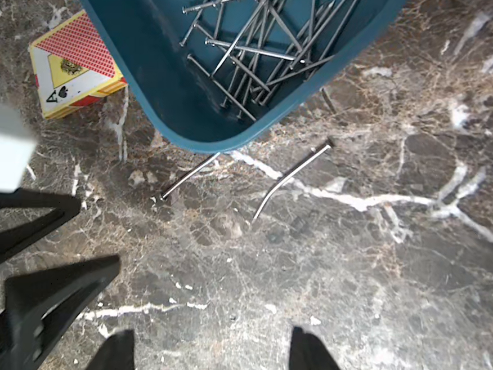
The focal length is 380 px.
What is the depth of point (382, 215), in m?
0.224
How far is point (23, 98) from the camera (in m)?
0.374
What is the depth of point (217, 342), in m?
0.276
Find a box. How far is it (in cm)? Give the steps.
Pixel: (78, 74)
Edges: (48, 32), (88, 104)
Size in pixels = √((88 − 48)² + (104 − 32)²) = 82 px
Real size ≈ 7.2 cm
Distance from the camera = focal length × real size / size in pixels = 380 × 7.2 / 82 = 33.4 cm
